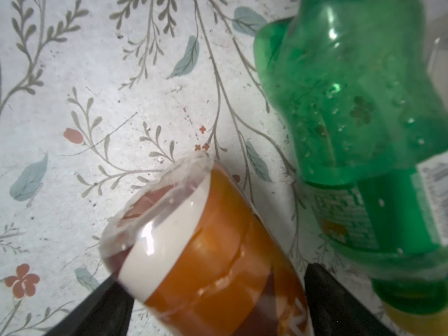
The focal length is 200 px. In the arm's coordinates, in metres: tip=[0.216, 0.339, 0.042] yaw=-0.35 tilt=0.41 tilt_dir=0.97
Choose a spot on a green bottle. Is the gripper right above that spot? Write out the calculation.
Green bottle: at (348, 86)
Spot straight below the gripper: (213, 241)
Gap right in the picture ≈ 0.042 m
Gap up in the picture ≈ 0.076 m
Picture right, in the arm's axes = (cos(yaw), sin(yaw)) = (cos(-0.35), sin(-0.35)) = (0.939, -0.343)
Picture up, in the arm's axes = (-sin(yaw), cos(yaw)) = (0.343, 0.939)
Move = gap right × picture right + gap up × picture up = 0.042 × (0.939, -0.343) + 0.076 × (0.343, 0.939) = (0.066, 0.057) m
Target = tip + move = (0.216, 0.339) + (0.066, 0.057) = (0.282, 0.396) m
Distance to move = √(0.066² + 0.057²) = 0.087 m
Lined up (within 0.02 m)? 0.087 ≥ 0.02, so no
